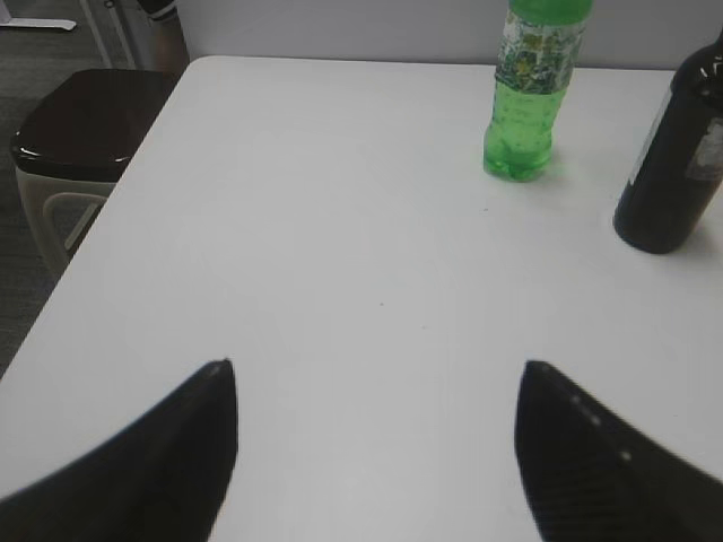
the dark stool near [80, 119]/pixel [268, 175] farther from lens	the dark stool near [80, 119]
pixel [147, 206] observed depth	0.46 m
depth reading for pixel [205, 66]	0.60 m
